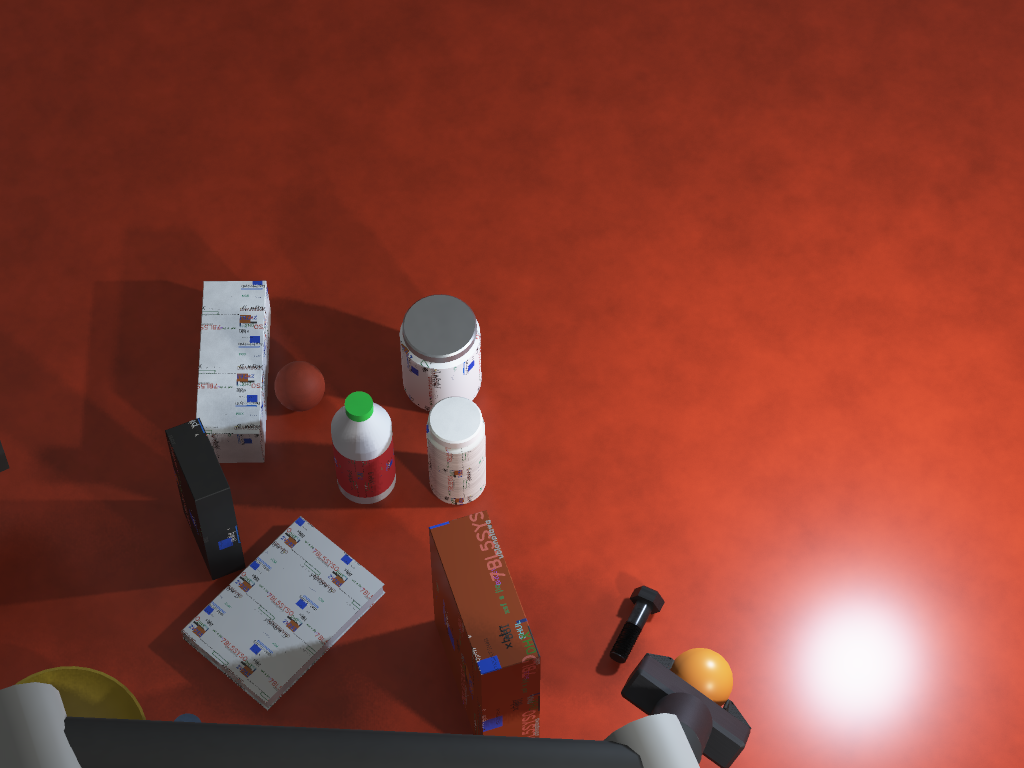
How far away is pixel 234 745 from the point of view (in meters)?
2.34

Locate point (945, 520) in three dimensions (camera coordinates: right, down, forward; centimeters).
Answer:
(47.7, 15.0, 298.9)

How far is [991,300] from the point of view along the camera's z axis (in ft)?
10.28

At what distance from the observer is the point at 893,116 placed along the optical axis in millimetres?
3263

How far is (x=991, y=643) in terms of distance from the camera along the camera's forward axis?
9.561ft

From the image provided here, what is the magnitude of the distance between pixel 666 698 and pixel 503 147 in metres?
0.86

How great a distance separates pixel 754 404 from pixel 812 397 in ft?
0.22

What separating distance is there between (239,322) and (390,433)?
0.25 meters

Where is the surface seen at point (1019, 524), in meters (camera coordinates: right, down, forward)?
(0.558, 0.155, 2.986)

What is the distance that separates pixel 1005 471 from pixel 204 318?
0.91 m

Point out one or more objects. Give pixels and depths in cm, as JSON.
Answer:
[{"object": "ball", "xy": [705, 673], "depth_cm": 272.1}, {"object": "box", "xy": [484, 629], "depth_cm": 267.7}]

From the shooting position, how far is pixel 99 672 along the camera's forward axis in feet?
9.33

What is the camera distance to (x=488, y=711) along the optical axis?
8.974 ft

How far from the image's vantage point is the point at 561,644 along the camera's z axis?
9.564 ft

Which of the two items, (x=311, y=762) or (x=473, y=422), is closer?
(x=311, y=762)

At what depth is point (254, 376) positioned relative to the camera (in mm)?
3006

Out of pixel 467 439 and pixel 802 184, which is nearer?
pixel 467 439

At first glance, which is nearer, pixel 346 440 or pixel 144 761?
pixel 144 761
